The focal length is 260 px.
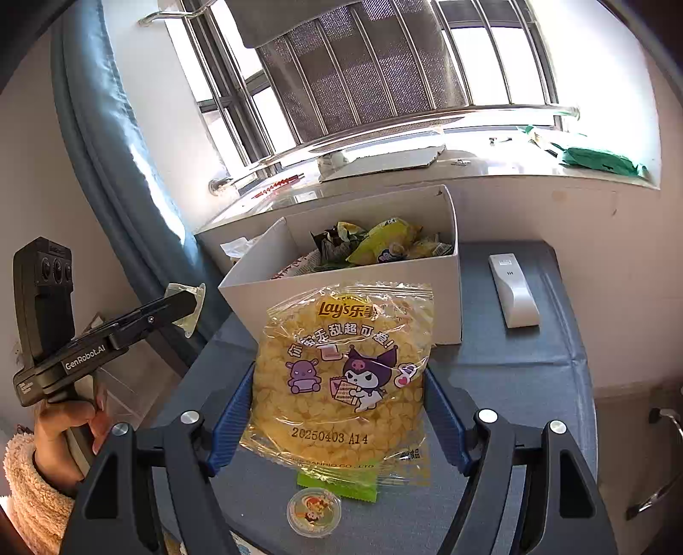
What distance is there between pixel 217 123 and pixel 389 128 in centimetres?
65.8

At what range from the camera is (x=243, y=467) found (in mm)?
234

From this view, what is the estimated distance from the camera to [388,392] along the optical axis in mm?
99

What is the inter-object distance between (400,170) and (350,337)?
0.473 meters

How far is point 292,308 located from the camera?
0.119m

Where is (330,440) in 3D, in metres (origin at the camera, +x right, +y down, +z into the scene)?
(-0.002, 0.056, 0.090)

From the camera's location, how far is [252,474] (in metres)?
0.226

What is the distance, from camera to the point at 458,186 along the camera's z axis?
37.0 centimetres

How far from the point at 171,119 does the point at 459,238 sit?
3.051ft

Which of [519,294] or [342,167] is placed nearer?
[519,294]

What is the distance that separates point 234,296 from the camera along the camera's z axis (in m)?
0.316

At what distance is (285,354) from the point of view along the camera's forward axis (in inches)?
4.21

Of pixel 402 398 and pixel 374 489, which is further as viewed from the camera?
pixel 374 489

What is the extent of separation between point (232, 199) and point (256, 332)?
2.433 ft

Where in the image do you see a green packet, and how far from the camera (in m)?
(337,487), 0.191 m

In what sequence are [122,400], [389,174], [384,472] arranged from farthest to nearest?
[122,400], [389,174], [384,472]

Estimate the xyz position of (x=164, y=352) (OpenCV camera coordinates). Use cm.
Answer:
(-72.7, 24.4, 92.2)

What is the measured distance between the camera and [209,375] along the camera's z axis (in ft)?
1.227

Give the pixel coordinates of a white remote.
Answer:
(512, 290)

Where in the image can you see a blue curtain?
[124, 171]
